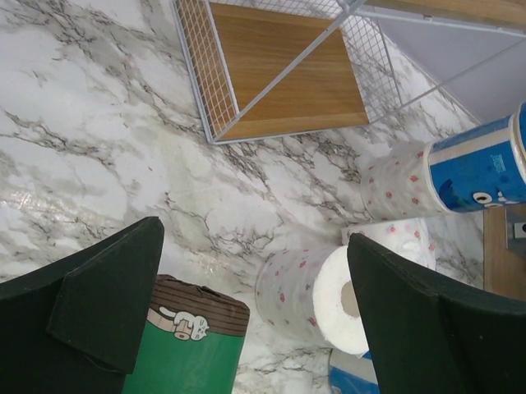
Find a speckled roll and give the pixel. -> (316, 295)
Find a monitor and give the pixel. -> not in view
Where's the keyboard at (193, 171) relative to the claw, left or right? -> not in the image
